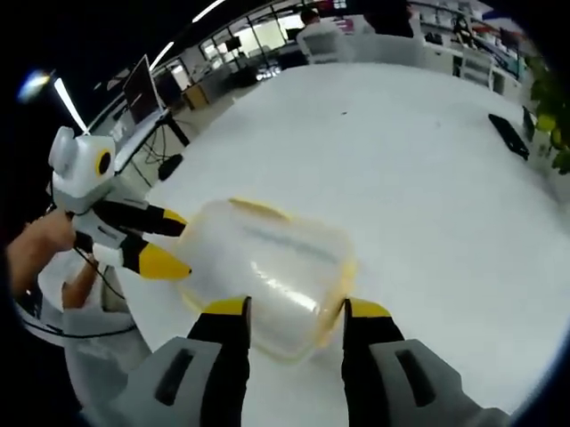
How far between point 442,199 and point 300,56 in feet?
14.16

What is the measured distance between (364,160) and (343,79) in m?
0.45

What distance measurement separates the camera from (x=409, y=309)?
14.3 cm

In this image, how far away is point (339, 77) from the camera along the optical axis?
20.16 inches

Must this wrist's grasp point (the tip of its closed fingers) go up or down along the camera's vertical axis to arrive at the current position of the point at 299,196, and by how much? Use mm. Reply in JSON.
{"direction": "up", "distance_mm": 84}

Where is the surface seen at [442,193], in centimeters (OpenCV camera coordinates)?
(19.9, -3.1, 19.2)

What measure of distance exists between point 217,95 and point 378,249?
5.09 m

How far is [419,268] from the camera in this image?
0.525 feet

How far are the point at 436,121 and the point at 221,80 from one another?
5.11 m

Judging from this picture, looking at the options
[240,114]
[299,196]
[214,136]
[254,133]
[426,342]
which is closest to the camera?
[426,342]

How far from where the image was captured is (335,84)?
47.6cm

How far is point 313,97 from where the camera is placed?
450 millimetres

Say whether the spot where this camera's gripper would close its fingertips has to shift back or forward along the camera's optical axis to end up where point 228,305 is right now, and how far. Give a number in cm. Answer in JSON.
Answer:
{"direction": "back", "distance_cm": 3.6}

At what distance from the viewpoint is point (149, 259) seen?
121 millimetres

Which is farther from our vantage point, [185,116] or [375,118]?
[185,116]

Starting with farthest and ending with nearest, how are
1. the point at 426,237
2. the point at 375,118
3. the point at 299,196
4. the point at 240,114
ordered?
the point at 240,114 → the point at 375,118 → the point at 299,196 → the point at 426,237

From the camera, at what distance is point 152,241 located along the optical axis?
322 mm

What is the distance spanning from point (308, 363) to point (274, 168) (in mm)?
284

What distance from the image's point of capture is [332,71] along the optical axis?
1.912ft

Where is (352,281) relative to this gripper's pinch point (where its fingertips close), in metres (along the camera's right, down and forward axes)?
(0.050, 0.011, 0.051)

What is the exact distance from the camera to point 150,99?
40.8 centimetres

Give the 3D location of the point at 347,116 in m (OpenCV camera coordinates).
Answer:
(0.115, -0.208, 0.343)

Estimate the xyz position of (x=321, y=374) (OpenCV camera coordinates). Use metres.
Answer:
(0.027, 0.152, 0.134)

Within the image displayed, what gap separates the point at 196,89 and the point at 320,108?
15.679 ft

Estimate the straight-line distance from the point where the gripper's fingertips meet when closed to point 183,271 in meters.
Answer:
0.11

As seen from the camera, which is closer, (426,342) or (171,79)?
(426,342)

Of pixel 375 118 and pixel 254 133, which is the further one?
pixel 254 133
